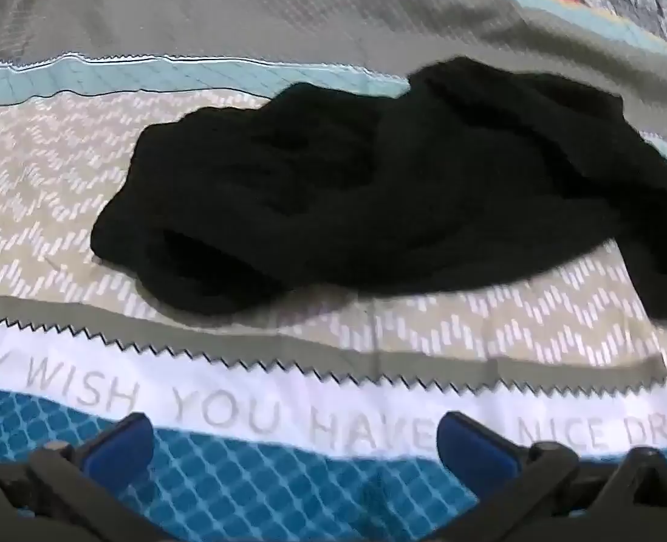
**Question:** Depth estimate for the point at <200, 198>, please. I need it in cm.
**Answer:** 23.5 centimetres

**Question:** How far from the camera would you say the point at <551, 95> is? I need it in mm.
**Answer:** 384 millimetres

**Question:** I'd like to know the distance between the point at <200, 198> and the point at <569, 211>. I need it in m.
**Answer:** 0.264 metres

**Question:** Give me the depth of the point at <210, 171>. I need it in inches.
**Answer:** 9.7 inches

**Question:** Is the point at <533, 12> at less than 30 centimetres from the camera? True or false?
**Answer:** false

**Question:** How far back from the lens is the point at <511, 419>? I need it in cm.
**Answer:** 21.8 centimetres

